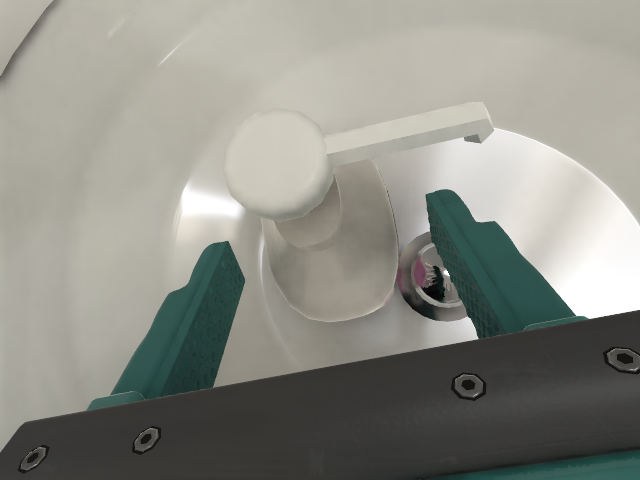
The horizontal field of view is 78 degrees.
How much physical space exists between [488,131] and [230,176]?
0.054 meters

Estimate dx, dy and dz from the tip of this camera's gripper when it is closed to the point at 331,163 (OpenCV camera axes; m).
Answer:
(-0.001, -0.016, -0.071)

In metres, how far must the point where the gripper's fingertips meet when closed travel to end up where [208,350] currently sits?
0.061

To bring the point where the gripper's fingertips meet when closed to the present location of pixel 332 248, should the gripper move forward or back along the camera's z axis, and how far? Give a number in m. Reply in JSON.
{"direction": "back", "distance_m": 0.034}

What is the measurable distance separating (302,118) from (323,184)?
14 millimetres

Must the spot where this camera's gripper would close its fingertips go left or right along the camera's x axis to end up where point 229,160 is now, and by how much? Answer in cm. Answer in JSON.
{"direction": "left", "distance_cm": 2.3}

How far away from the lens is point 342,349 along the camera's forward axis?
230 millimetres

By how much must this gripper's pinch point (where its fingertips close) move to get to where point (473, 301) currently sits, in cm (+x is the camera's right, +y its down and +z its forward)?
(3.6, 1.6, -5.1)

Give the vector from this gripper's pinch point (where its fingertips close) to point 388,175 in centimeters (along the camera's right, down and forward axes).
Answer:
(3.9, -4.0, 9.1)

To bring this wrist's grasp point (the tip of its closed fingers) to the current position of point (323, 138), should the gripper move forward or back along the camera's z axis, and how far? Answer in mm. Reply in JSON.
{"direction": "back", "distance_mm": 72}

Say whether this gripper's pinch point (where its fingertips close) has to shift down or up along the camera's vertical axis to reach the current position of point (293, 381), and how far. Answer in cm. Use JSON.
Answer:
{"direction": "down", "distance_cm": 2.4}

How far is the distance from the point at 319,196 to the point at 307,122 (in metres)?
0.015

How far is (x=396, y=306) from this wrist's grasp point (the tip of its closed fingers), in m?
0.099

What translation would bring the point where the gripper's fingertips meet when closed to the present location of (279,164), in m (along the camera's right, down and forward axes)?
(-0.012, -0.015, -0.073)

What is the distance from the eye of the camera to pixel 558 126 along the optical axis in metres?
0.222

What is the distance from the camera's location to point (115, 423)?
0.068 metres

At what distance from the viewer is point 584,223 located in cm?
21.8

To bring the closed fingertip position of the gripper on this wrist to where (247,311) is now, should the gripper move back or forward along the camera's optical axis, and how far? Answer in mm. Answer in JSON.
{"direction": "forward", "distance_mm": 83}

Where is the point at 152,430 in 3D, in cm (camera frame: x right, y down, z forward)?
(-2.7, 3.1, 6.4)

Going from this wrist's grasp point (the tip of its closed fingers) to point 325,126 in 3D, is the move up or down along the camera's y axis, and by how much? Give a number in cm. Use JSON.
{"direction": "up", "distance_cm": 7.0}
